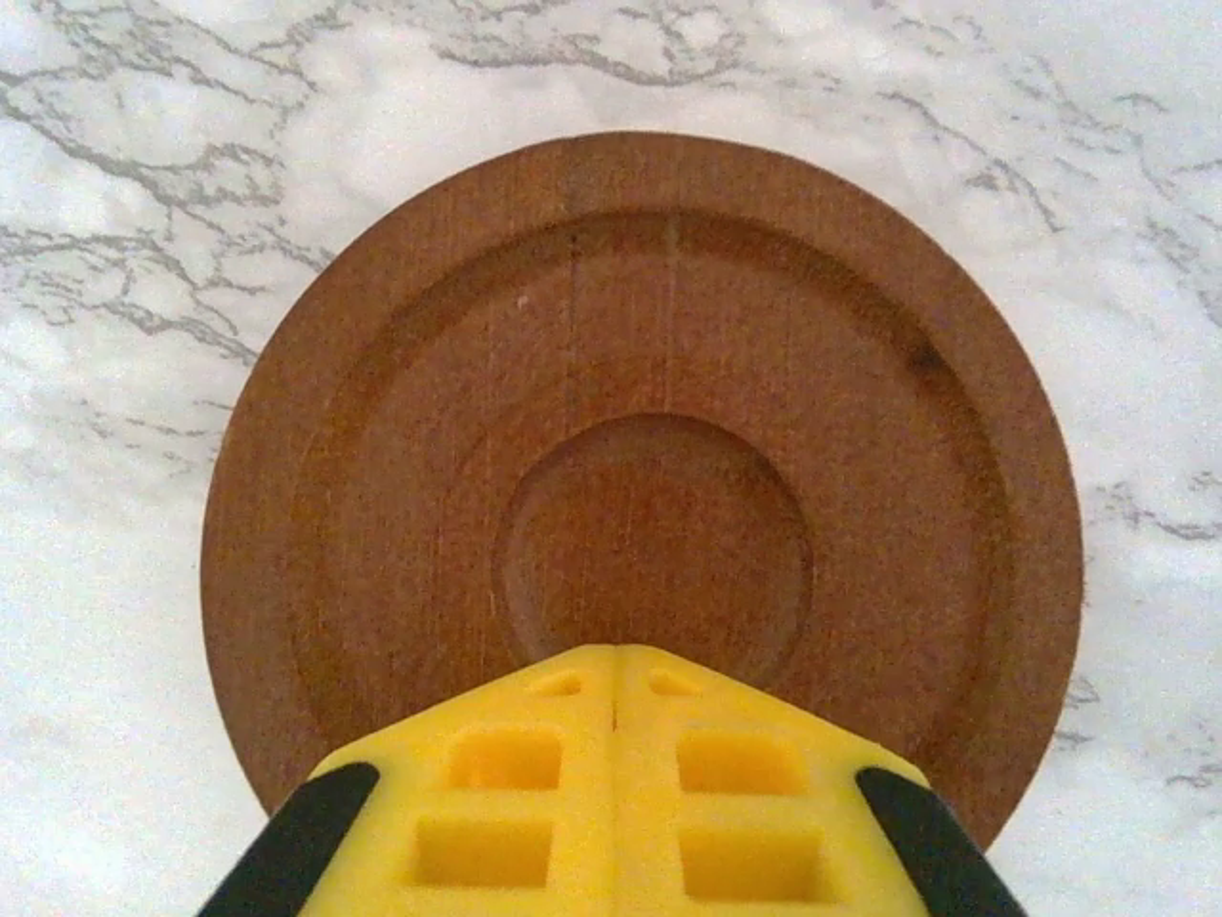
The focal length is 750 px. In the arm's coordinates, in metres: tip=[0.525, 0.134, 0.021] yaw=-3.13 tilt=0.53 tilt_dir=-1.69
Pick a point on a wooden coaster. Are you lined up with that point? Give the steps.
Wooden coaster: pixel (655, 390)
Going straight down, the gripper lands at: (612, 672)
Gap right in the image ~ 0.004 m
Gap up in the image ~ 0.038 m
Image right, in the arm's axes = (cos(yaw), sin(yaw)) = (cos(-3.13), sin(-3.13)) = (-1.000, -0.012)
Image up, in the arm's axes = (-sin(yaw), cos(yaw)) = (0.012, -1.000)
Move = gap right * image right + gap up * image up = 0.004 * (-1.000, -0.012) + 0.038 * (0.012, -1.000) = (-0.004, -0.038) m
Goal = tip + move = (0.525, 0.134) + (-0.004, -0.038) = (0.521, 0.096) m
Distance to move = sqrt((-0.004)**2 + (-0.038)**2) = 0.038 m
Lined up (within 0.02 m)? 0.038 >= 0.02, so no
